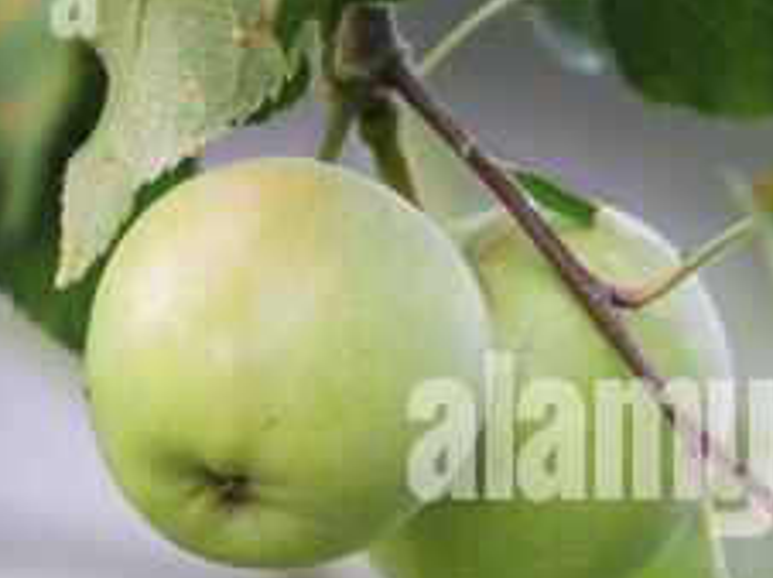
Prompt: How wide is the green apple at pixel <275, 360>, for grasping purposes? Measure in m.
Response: 0.068 m.

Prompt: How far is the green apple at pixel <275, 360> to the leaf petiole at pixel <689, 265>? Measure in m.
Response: 0.076 m.

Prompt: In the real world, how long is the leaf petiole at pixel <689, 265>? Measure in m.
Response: 0.027 m.

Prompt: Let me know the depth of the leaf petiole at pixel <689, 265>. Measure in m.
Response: 0.608 m.

